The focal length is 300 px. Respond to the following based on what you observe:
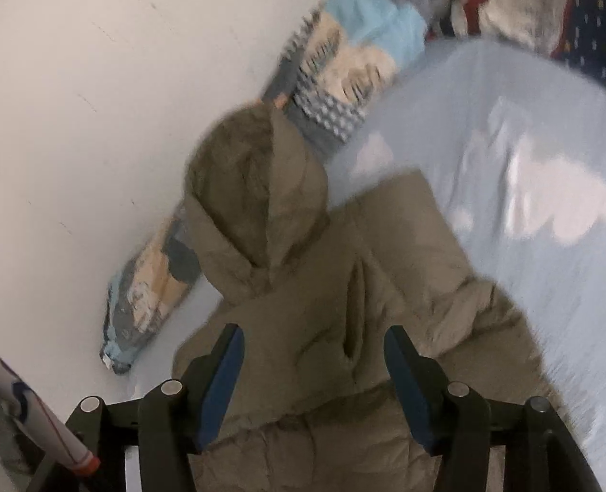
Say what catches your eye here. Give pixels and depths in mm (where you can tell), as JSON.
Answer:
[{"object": "white wall", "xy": [102, 66], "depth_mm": 727}, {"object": "sheet", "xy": [582, 210]}]

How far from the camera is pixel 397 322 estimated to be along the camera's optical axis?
0.744 ft

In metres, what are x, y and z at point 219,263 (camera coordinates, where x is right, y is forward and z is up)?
(-0.140, 0.481, -0.028)

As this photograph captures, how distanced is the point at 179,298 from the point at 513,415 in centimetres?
85.3

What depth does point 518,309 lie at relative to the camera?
6.89 inches

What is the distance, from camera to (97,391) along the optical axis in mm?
829

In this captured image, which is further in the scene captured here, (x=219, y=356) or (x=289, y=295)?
(x=289, y=295)

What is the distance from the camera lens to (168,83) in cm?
84.0

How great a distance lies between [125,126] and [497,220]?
3.841 feet

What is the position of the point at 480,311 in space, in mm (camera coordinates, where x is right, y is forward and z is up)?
(136, 194, -50)

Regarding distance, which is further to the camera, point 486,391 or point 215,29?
point 215,29

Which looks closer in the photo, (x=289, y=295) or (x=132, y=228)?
(x=289, y=295)

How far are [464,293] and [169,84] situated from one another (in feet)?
3.484

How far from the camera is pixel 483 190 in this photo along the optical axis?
0.266m

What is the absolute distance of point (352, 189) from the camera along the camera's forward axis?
463mm

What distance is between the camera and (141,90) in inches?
32.82

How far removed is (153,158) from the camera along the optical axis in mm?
1016

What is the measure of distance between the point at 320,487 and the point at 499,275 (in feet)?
0.796
